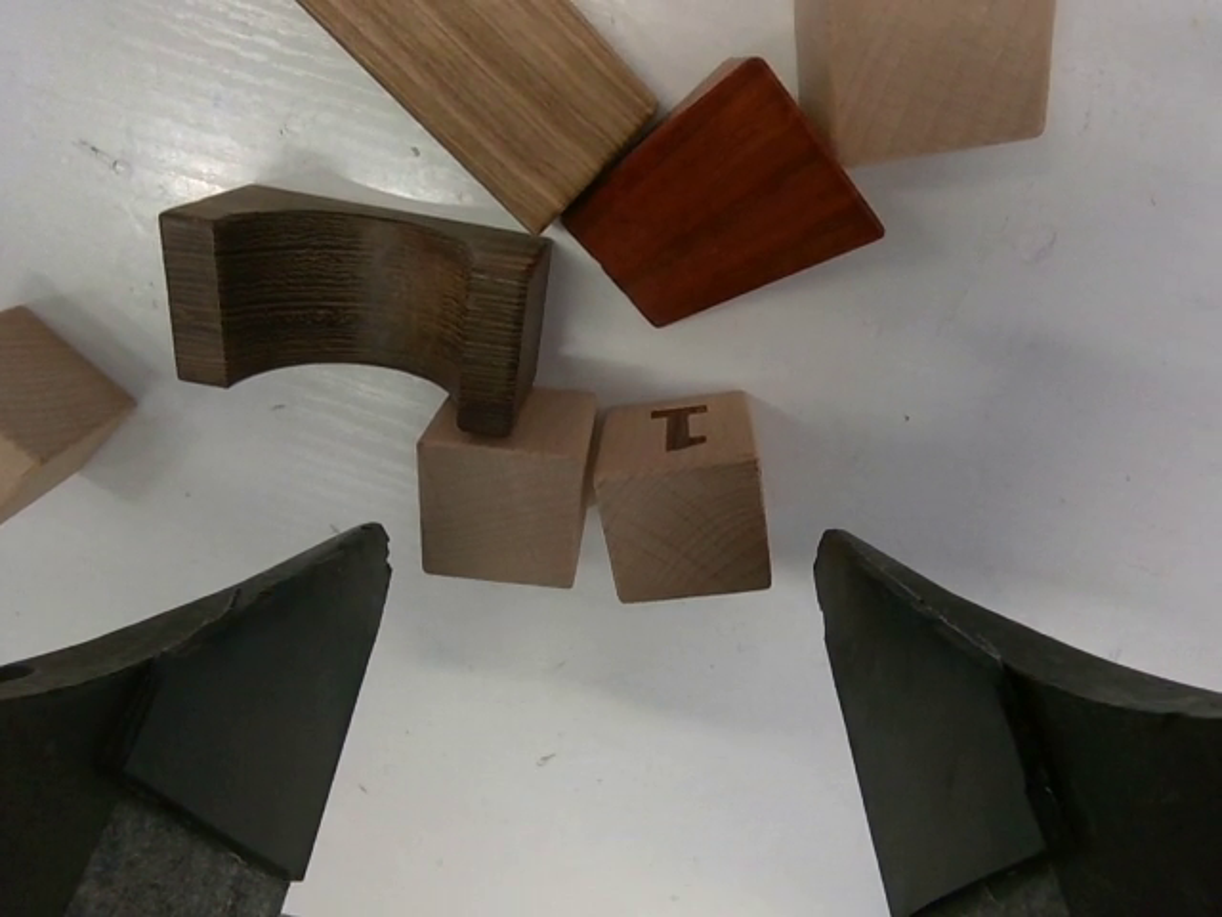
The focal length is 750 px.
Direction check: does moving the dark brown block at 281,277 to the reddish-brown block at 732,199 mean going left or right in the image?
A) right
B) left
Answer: A
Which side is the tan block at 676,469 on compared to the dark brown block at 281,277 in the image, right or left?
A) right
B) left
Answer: A
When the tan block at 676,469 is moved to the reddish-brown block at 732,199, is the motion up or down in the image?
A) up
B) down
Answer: A
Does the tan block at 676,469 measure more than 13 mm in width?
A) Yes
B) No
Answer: A
